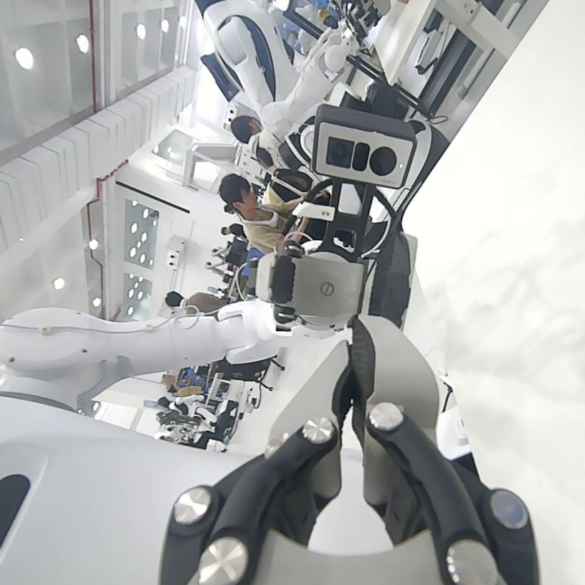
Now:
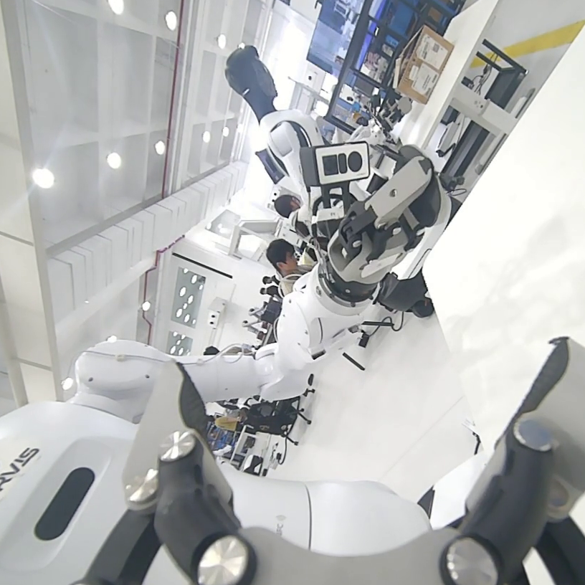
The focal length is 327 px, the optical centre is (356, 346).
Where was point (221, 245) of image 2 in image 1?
[173, 173]
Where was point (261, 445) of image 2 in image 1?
[235, 390]
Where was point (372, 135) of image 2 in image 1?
[343, 41]
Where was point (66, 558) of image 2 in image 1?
[1, 583]
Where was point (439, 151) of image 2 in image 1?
[419, 67]
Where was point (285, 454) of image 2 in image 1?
[260, 398]
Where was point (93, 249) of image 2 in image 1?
[17, 176]
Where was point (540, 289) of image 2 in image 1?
[540, 264]
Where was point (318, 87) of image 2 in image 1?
out of view
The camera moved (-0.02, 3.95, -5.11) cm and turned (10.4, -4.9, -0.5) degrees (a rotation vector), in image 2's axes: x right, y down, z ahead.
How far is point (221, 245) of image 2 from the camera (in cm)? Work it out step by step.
Same point in image 1: (173, 173)
Lens distortion: small
Corrected for the turn = (173, 173) rotated by (-10.4, 4.9, 0.5) degrees = (221, 247)
Shift in y = 247 - 245 = 2 px, too small to triangulate
Depth by eye ~ 543.8 cm
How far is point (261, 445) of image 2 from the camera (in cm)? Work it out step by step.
Same point in image 1: (235, 390)
Lens distortion: small
Corrected for the turn = (235, 390) rotated by (-10.4, 4.9, 0.5) degrees = (261, 450)
Shift in y = 450 - 445 = 5 px, too small to triangulate
Depth by eye ~ 453.5 cm
